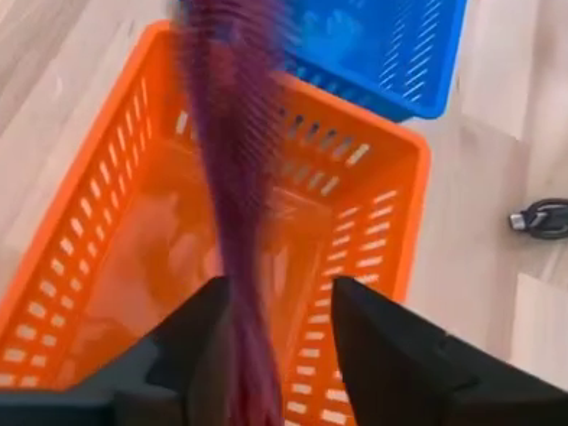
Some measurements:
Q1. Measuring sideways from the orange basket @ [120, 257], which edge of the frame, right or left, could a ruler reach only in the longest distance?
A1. Right.

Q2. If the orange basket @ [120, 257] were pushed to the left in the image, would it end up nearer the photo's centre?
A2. No.

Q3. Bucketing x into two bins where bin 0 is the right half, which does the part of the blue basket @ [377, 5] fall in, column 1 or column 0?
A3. Column 0.

